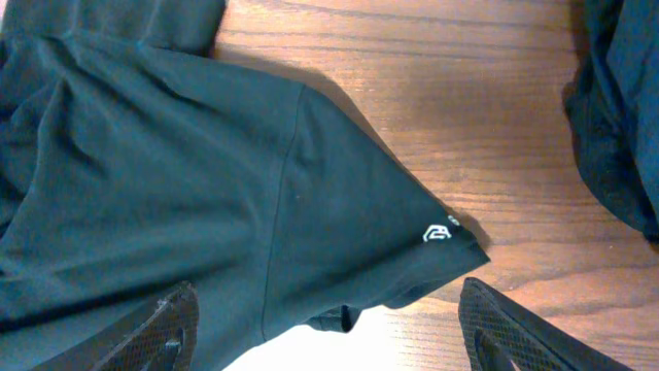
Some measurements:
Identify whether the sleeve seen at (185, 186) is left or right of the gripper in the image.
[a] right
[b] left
b
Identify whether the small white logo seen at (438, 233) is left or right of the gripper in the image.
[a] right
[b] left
a
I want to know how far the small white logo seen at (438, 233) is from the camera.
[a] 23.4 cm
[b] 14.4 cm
a
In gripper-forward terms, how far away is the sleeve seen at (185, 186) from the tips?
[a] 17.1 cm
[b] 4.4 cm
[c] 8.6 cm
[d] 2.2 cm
a
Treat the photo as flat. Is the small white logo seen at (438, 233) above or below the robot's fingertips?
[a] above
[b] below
a
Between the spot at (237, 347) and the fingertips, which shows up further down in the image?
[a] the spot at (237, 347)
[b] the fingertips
a
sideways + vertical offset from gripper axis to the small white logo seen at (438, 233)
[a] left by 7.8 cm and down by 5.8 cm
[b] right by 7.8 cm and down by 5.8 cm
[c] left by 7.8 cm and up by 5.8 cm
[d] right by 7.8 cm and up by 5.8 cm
b
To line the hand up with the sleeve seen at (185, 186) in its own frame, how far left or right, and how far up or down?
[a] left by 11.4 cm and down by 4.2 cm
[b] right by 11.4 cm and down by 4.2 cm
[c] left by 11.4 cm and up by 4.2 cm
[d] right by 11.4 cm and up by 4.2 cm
a
